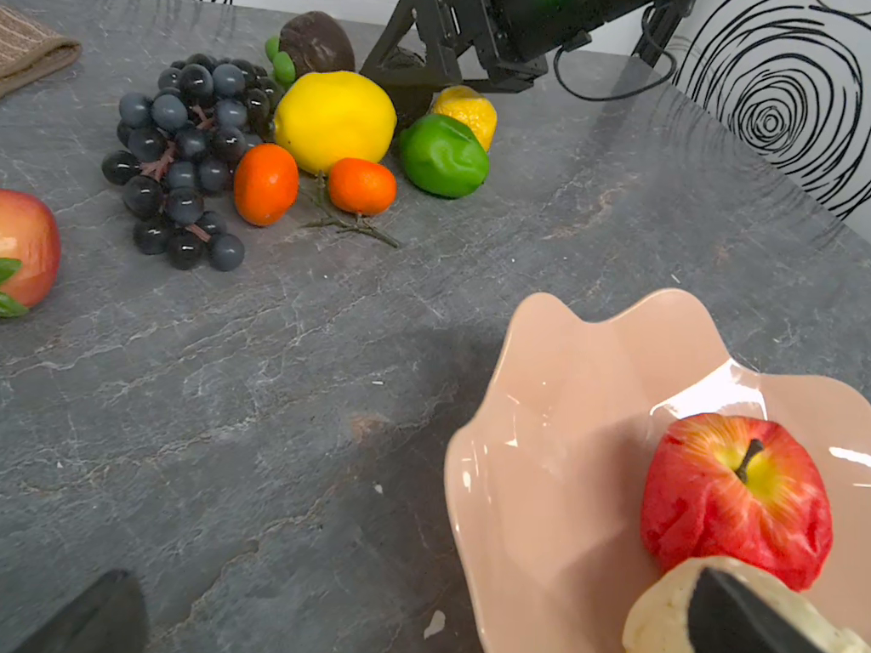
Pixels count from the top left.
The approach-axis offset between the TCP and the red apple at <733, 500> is 9.7 centimetres.
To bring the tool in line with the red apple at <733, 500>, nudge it right.
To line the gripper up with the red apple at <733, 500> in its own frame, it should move 12.3 centimetres to the right and 8.6 centimetres down.
